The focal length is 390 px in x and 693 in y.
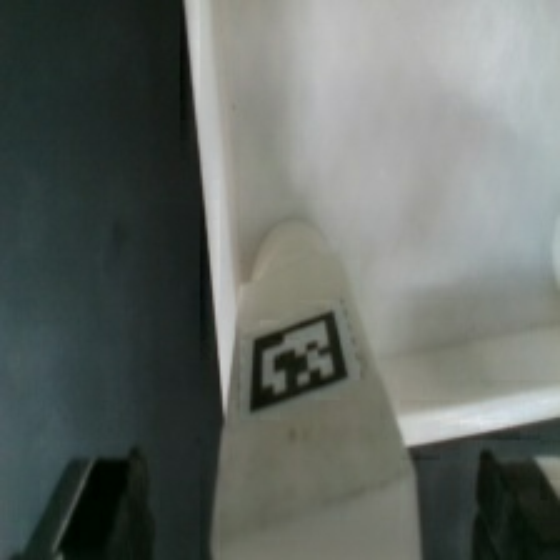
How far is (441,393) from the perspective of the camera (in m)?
0.14

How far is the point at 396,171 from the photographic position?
141 millimetres

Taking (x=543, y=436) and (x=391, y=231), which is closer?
(x=391, y=231)

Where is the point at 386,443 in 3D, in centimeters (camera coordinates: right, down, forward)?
(1.6, 1.5, 6.2)

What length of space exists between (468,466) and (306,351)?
11.7cm

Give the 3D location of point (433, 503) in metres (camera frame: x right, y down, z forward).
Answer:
(0.065, 0.055, 0.171)

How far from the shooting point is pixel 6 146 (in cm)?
13.6

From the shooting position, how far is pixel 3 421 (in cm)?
15.4

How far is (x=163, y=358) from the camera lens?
0.15m

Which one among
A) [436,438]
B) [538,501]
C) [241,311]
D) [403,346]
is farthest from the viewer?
[403,346]

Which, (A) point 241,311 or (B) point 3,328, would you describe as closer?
(A) point 241,311

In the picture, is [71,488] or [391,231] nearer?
[71,488]

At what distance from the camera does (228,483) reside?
6.5 cm

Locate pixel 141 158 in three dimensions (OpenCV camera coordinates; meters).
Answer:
(-0.050, -0.023, 0.139)

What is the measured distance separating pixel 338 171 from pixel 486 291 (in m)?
0.06

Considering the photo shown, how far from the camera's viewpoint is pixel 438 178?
143mm

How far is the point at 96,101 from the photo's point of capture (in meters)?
0.14

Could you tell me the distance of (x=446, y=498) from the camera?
0.561ft

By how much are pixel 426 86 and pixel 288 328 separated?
7.8cm

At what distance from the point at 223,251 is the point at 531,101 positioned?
11.2 centimetres

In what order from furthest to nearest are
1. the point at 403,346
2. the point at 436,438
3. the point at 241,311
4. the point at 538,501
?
the point at 403,346, the point at 436,438, the point at 241,311, the point at 538,501

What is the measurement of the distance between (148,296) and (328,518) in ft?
0.35

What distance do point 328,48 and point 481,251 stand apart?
0.07 m
